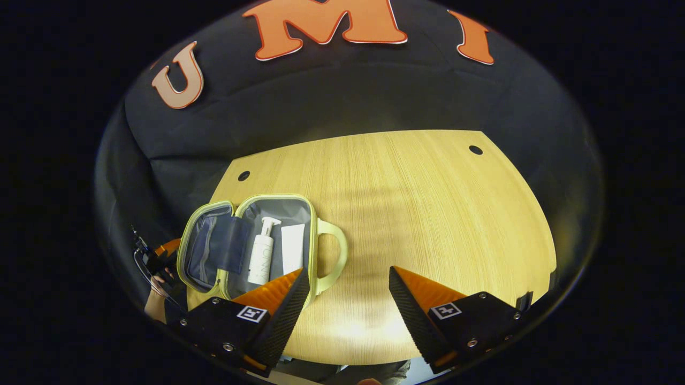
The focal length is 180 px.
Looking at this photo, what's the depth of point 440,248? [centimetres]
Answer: 31.5 centimetres
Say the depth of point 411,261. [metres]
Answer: 0.314 metres
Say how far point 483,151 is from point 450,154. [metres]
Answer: 0.175 metres
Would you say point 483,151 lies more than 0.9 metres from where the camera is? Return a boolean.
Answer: false
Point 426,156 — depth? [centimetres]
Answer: 48.7 centimetres
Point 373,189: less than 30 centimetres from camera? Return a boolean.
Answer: false
